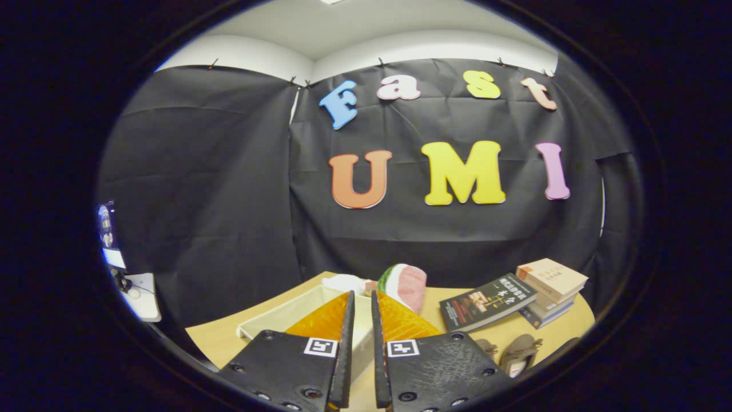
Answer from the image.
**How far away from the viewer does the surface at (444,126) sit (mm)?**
about 704 mm

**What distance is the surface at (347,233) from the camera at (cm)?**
about 86.1 cm

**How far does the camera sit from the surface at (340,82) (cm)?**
about 92.2 cm

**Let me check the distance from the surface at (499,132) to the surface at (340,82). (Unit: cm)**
about 101.5 cm

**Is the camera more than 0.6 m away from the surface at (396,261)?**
yes

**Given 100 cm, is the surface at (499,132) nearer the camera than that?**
yes

